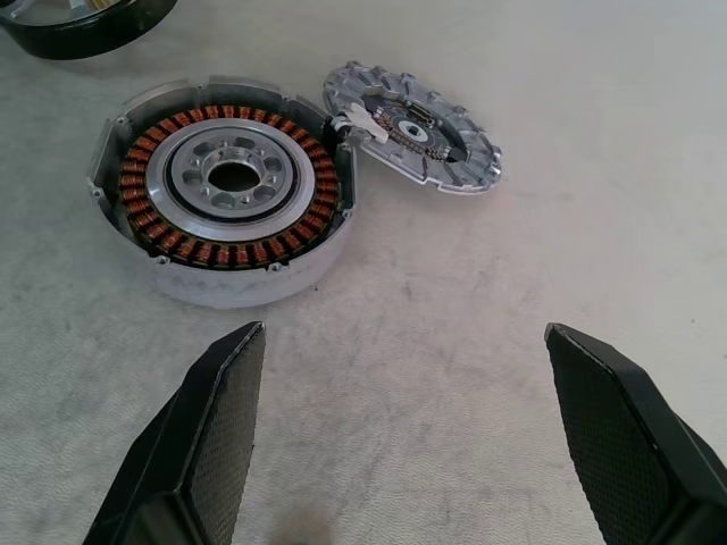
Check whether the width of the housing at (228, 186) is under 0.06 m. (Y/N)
N

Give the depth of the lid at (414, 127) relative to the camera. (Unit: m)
0.210 m

